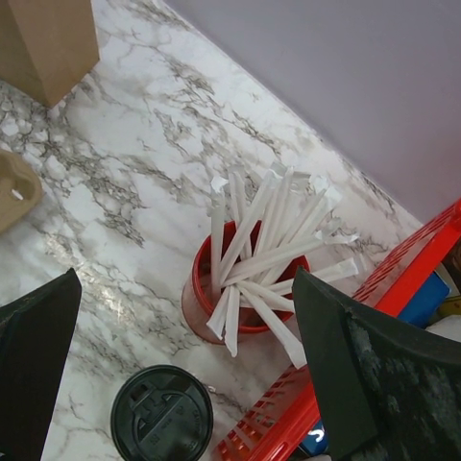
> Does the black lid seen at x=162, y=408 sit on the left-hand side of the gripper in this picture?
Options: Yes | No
Yes
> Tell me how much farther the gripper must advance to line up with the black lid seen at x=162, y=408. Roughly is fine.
12 mm
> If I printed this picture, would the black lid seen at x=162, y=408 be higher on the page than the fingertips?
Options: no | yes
no
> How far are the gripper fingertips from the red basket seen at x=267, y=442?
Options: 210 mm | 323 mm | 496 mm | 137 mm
137 mm
